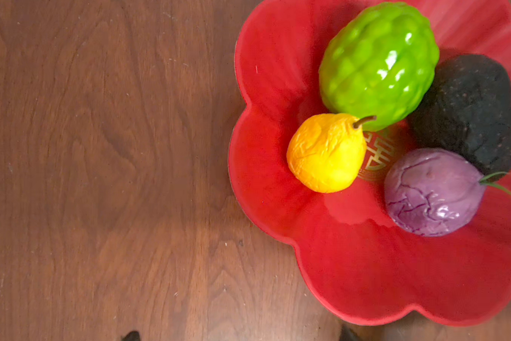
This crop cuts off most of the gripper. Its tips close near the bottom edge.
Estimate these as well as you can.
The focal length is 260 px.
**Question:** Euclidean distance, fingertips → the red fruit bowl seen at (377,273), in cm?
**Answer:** ~13.1 cm.

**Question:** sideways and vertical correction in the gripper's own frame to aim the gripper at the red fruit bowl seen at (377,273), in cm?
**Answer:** Right 9.8 cm, then down 4.2 cm.

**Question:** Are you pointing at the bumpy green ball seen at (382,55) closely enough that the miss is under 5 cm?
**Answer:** No.

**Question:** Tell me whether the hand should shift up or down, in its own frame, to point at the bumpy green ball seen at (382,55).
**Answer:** Up.

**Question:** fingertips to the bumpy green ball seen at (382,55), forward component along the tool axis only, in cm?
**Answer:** ~11.5 cm.

